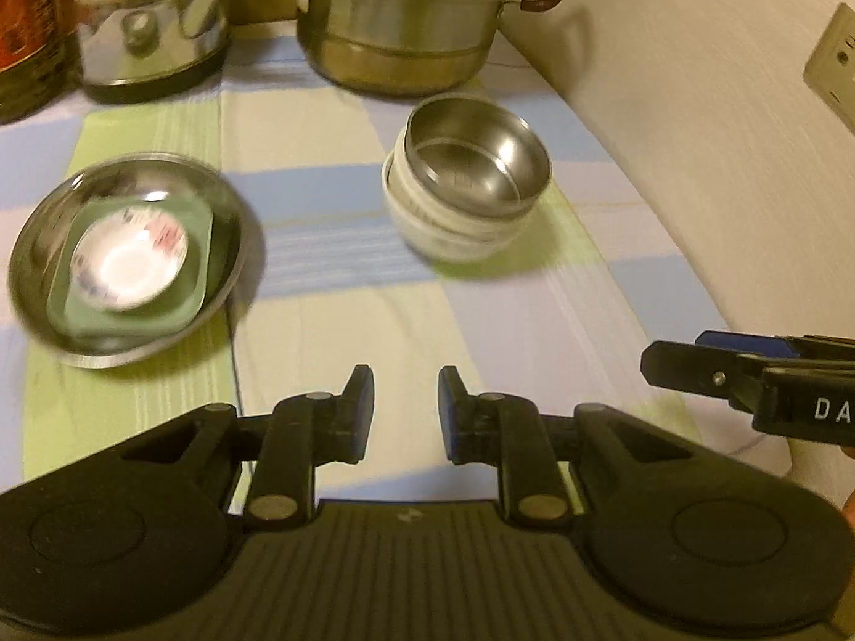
What's the grasp width for the shiny steel bowl seen at (476, 156)? Answer in a sentence.
The estimated width of the shiny steel bowl seen at (476, 156) is 116 millimetres.

Could you work out the distance between the green square plate seen at (69, 314) and the shiny steel bowl seen at (476, 156)? Answer in a sentence.
The direct distance between the green square plate seen at (69, 314) and the shiny steel bowl seen at (476, 156) works out to 363 millimetres.

The shiny steel bowl seen at (476, 156) — depth? Answer in a sentence.
The distance between the camera and the shiny steel bowl seen at (476, 156) comes out to 379 millimetres.

